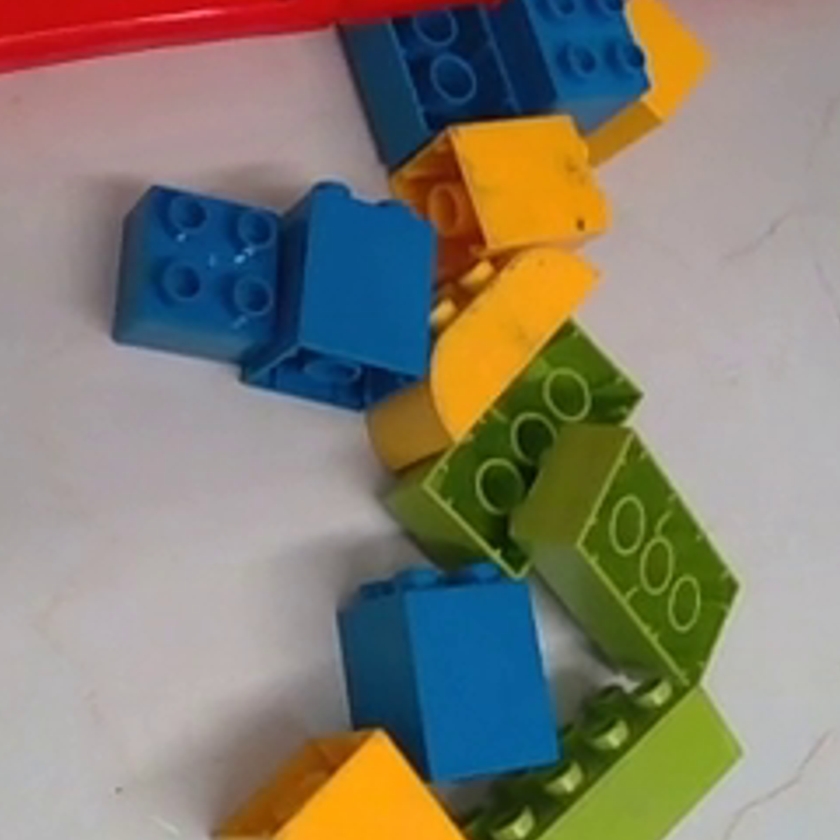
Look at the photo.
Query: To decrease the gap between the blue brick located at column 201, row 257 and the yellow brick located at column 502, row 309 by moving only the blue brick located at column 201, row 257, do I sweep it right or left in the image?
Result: Right.
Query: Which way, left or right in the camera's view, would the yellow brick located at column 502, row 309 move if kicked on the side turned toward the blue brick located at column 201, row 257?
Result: Right.
